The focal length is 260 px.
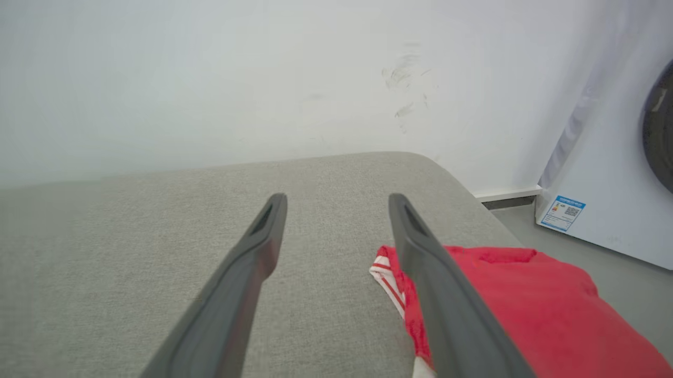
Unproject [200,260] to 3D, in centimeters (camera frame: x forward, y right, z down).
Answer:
(26.1, -13.9, 7.9)

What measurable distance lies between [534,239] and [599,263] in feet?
0.51

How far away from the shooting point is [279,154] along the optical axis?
0.62 m

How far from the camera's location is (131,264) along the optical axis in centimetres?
25.7

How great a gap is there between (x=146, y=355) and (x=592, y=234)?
982 mm

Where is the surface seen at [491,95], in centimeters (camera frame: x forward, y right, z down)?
(63.0, 39.0, -22.2)

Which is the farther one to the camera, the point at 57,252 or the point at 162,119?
the point at 162,119

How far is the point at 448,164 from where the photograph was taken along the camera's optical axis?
28.42 inches

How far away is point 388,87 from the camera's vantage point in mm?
579

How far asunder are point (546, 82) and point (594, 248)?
1.584 ft

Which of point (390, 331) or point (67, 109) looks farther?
point (67, 109)

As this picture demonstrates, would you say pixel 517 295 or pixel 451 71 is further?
pixel 451 71

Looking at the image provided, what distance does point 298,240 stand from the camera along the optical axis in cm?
28.4

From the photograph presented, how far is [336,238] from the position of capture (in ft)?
0.95

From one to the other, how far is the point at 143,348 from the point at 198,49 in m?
0.50

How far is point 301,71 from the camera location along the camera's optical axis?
0.53 metres

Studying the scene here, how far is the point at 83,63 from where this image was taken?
18.07 inches

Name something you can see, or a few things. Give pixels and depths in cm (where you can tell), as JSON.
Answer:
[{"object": "grey floor", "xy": [526, 219], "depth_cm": 78.6}, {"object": "white washing machine", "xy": [605, 210], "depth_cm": 63.1}, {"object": "garment", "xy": [526, 299]}]
